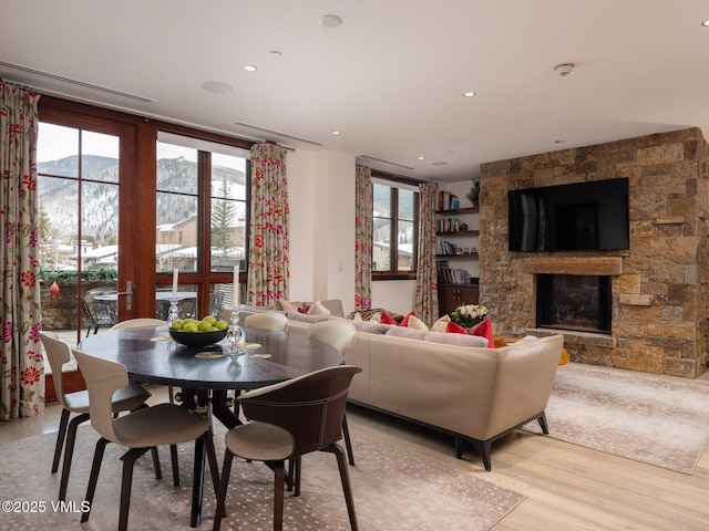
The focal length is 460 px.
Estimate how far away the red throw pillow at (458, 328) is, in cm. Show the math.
Edges: (445, 330), (468, 332)
Actual size ~ 16.1 cm
Size in the image = sqrt((468 - 445)**2 + (332 - 330)**2) = 23 px
Depth = focal length * actual size / size in the image = 460 * 16.1 / 23 = 322.0 cm
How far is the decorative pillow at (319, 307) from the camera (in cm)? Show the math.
Edges: (307, 312), (330, 312)
Actual size ~ 21.6 cm
Size in the image = 330 - 307 = 23 px
Depth = focal length * actual size / size in the image = 460 * 21.6 / 23 = 432.0 cm
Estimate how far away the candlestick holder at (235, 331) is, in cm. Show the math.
Edges: (232, 306), (234, 357)
Actual size ~ 25.6 cm
Size in the image = sqrt((234 - 232)**2 + (357 - 306)**2) = 51 px
Depth = focal length * actual size / size in the image = 460 * 25.6 / 51 = 230.9 cm
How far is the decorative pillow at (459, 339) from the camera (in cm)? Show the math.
Edges: (424, 336), (488, 343)
Actual size ~ 41.3 cm
Size in the image = sqrt((488 - 424)**2 + (343 - 336)**2) = 64 px
Depth = focal length * actual size / size in the image = 460 * 41.3 / 64 = 296.8 cm
